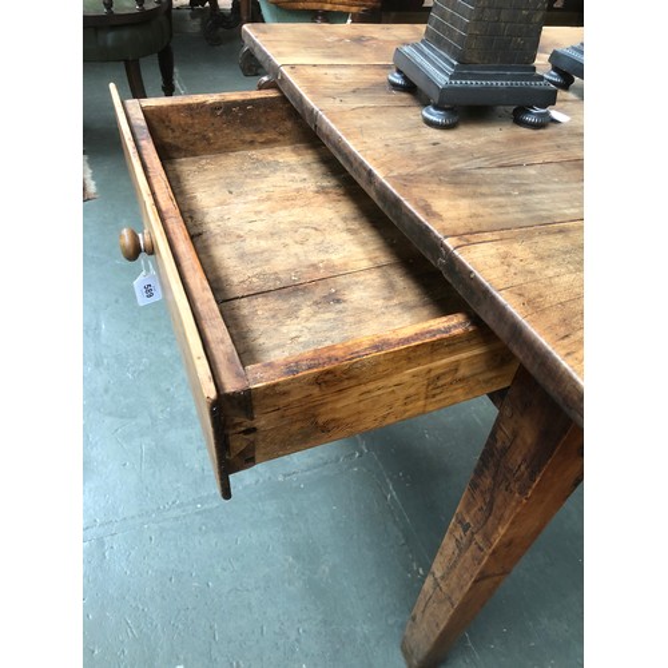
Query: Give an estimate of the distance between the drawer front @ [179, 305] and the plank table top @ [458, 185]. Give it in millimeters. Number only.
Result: 354
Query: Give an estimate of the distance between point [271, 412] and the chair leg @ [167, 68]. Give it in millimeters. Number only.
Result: 1952
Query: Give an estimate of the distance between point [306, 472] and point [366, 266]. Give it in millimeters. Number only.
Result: 550
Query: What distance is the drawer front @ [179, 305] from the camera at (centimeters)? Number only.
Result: 93.8
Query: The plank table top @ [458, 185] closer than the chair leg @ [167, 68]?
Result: Yep.
